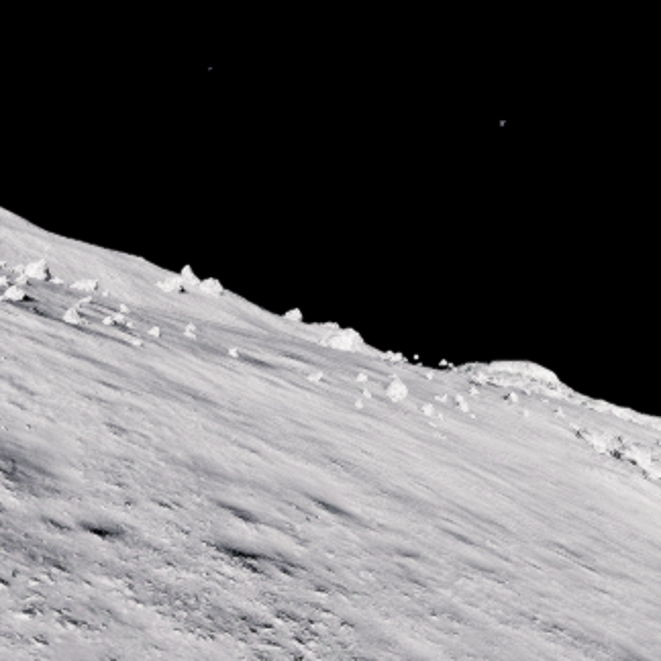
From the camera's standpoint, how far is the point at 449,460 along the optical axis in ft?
51.5

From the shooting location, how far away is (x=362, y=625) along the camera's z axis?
6.28 metres

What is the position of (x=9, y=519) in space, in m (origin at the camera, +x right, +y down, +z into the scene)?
(-2.49, 1.41, 5.54)

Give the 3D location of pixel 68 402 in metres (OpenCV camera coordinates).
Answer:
(-3.48, 0.89, 9.18)

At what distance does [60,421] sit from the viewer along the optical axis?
8.34m

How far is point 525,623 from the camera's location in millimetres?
8026

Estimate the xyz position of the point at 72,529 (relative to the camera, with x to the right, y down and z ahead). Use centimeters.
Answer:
(-210, 156, 581)

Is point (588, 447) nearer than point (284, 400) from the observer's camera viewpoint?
No

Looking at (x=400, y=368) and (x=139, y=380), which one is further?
(x=400, y=368)

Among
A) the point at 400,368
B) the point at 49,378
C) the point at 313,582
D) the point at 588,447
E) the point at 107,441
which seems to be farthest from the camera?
the point at 400,368

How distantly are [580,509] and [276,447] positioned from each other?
888 cm

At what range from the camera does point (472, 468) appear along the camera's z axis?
15.8m

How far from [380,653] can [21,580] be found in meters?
2.90

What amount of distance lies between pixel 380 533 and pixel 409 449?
621cm

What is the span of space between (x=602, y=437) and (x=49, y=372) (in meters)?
21.1

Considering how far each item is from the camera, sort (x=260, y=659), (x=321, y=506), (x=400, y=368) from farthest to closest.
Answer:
1. (x=400, y=368)
2. (x=321, y=506)
3. (x=260, y=659)

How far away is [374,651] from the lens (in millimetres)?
5906

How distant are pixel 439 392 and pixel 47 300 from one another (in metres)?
13.8

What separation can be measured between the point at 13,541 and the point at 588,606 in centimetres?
780

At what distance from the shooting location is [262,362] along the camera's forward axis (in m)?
19.3

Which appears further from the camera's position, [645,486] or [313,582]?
[645,486]

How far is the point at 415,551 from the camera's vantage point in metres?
8.92

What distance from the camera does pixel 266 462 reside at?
10.2 meters
